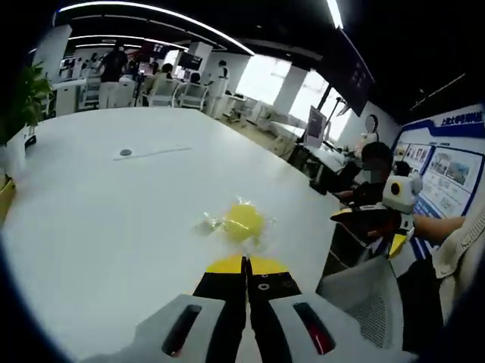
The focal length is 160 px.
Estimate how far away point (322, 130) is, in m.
1.008
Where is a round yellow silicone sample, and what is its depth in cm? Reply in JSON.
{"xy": [243, 223], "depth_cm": 30.5}
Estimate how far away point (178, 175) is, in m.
0.408
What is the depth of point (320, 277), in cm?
29.0
